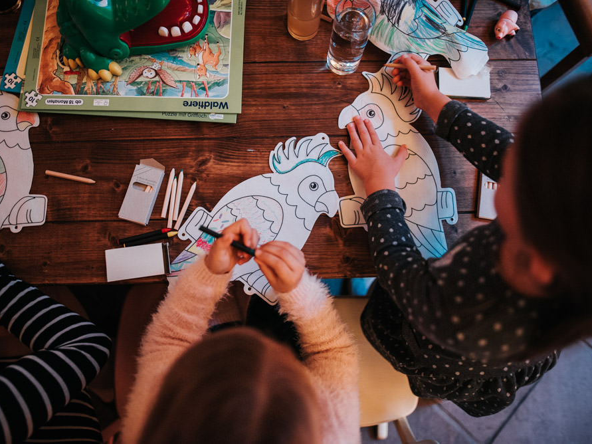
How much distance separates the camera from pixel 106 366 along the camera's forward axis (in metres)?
1.00

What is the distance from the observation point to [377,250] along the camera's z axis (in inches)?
28.2

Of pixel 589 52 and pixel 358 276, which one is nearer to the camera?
pixel 358 276

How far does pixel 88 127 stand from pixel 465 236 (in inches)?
32.6

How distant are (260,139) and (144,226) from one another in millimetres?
322

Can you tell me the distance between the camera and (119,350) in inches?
35.8

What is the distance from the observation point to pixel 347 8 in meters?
0.86

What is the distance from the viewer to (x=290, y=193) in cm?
80

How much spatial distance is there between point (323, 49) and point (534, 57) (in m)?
0.52

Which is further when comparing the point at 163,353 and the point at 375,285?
the point at 375,285

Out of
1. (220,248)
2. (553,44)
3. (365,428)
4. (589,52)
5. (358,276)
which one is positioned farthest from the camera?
(553,44)

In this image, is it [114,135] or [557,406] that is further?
[557,406]

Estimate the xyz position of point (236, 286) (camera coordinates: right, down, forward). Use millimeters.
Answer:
(-181, 196, 1071)

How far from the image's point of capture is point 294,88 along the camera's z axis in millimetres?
854

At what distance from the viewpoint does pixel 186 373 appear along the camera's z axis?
480 millimetres

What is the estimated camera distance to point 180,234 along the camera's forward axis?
76 centimetres

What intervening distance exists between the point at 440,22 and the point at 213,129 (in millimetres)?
617

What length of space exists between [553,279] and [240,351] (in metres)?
0.42

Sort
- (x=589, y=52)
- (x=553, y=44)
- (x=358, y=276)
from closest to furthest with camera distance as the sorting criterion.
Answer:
(x=358, y=276) < (x=589, y=52) < (x=553, y=44)

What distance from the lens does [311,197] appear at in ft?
2.63

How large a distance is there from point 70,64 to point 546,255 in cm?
99

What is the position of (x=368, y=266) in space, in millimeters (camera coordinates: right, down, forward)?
(156, 97, 776)

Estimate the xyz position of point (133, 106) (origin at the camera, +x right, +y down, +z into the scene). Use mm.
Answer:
(-371, -262, 801)
